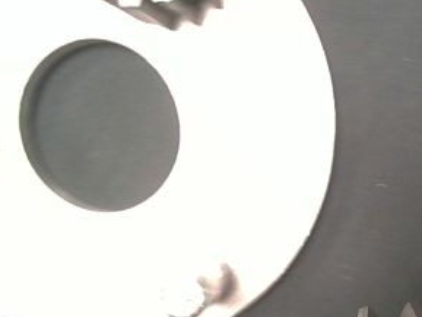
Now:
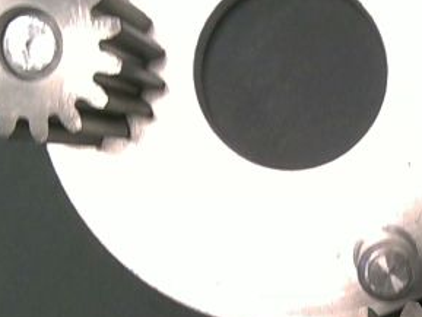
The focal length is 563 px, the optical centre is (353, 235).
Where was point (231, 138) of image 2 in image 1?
[65, 188]
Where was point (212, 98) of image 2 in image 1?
[45, 155]
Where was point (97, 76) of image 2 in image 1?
out of view
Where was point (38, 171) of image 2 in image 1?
out of view
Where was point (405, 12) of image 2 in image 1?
[188, 63]
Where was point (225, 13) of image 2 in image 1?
[41, 80]
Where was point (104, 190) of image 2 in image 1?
out of view
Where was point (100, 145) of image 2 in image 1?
out of view
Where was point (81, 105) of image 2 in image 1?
out of view
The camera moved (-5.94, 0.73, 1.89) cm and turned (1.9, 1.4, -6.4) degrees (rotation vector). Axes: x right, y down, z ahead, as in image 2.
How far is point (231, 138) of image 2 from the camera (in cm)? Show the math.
Same point in image 1: (65, 188)
Lens distortion: small
With the camera's turn undone = (65, 188) rotated by (-1.9, -1.4, 6.4) degrees = (54, 173)
Parallax in x = 54 − 231 = -177 px
Pixels from centre = 54 − 353 = -299 px
Depth = (focal length × move right − pixels from centre × move ahead) ÷ parallax = (563 × (-5.94) − (-299) × 1.89) ÷ (-177) = (-3344.22 − (-565.11)) ÷ (-177) = -2779.11 ÷ (-177) = 15.7 cm
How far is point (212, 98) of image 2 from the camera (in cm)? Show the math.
Same point in image 1: (45, 155)
Lens distortion: small
With the camera's turn undone = (45, 155) rotated by (-1.9, -1.4, 6.4) degrees = (39, 138)
Parallax in x = 39 − 212 = -173 px
Pixels from centre = 39 − 353 = -314 px
Depth = (focal length × move right − pixels from centre × move ahead) ÷ parallax = (563 × (-5.94) − (-314) × 1.89) ÷ (-173) = (-3344.22 − (-593.46)) ÷ (-173) = -2750.76 ÷ (-173) = 15.9 cm
